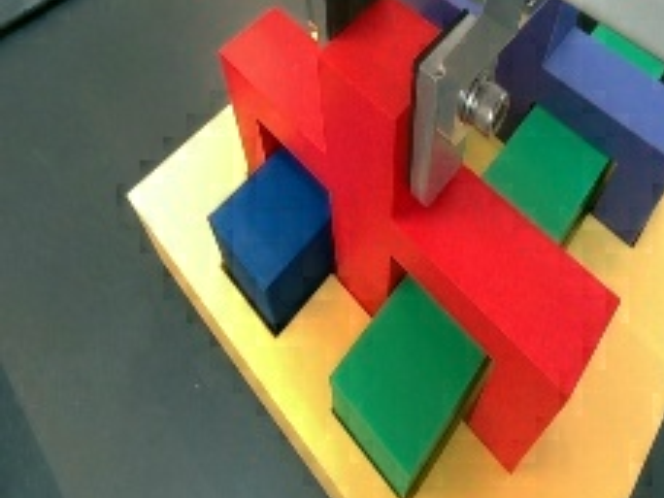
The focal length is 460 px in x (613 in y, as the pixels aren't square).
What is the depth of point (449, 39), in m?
0.120
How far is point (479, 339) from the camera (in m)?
0.138
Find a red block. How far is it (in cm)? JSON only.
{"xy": [365, 135], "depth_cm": 13.2}
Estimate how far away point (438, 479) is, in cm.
16.8
